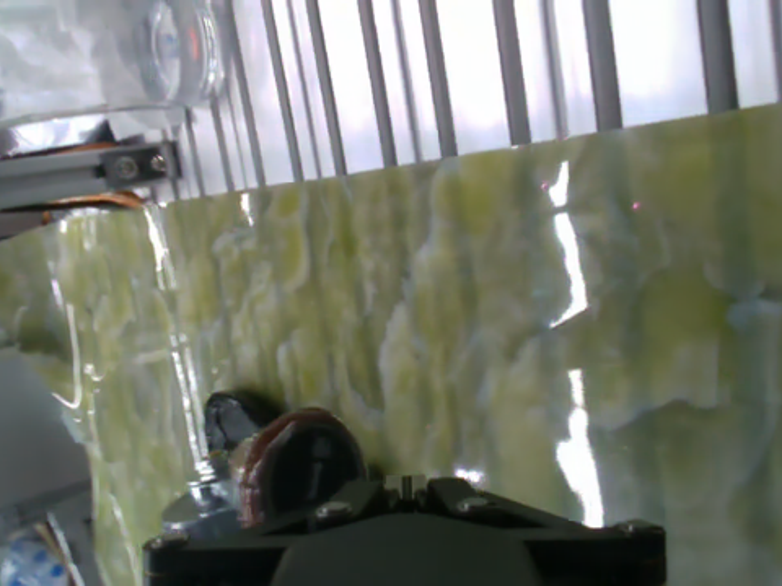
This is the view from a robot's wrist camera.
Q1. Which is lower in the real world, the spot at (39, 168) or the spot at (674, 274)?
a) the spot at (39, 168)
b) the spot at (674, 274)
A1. b) the spot at (674, 274)

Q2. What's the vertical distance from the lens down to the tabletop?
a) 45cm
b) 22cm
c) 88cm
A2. b) 22cm

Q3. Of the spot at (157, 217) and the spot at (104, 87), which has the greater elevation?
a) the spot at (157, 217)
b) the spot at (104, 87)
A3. b) the spot at (104, 87)

